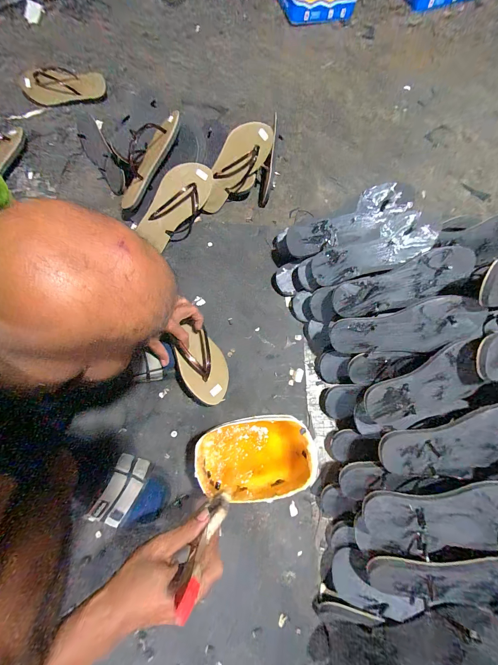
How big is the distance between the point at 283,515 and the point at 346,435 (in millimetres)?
191

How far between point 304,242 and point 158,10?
1.071 m

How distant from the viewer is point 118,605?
28.5 cm

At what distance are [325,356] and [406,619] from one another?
1.335 ft

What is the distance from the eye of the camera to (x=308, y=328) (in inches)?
23.17

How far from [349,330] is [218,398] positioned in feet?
0.930

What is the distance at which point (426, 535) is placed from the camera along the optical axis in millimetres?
399

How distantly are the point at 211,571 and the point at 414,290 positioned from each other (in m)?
0.527

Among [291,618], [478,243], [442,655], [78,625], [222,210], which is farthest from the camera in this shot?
[222,210]

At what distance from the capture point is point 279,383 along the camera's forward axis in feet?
1.847

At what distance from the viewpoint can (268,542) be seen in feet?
1.621

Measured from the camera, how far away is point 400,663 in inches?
14.52

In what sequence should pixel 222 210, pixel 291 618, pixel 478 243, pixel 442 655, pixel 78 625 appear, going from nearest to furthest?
pixel 78 625
pixel 442 655
pixel 291 618
pixel 478 243
pixel 222 210

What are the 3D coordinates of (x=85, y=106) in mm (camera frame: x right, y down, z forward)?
(-474, -656, 739)

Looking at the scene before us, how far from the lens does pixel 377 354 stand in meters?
0.499

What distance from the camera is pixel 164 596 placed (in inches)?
11.00

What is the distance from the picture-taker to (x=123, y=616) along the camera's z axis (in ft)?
0.928

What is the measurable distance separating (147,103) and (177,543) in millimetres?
1109

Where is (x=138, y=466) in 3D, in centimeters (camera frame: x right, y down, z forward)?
(-20.7, 24.8, 49.2)

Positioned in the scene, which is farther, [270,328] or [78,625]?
[270,328]

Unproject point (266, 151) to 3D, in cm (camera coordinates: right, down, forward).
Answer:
(4.1, -43.2, 61.4)

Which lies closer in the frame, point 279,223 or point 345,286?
point 345,286

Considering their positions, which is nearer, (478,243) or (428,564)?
(428,564)
